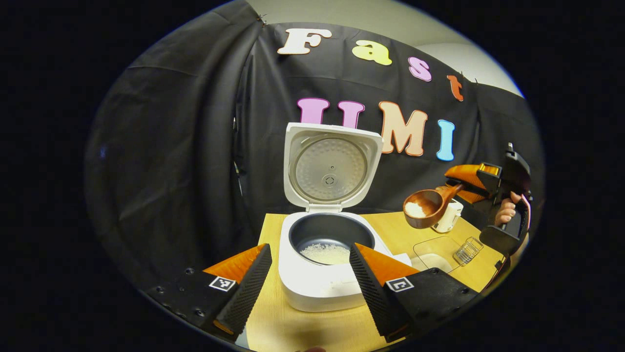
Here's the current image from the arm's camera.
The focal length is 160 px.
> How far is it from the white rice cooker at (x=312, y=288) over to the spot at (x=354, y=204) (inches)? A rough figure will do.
12 in
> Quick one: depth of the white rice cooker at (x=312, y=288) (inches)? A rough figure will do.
6 in
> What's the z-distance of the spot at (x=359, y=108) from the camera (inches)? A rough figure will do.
24 in
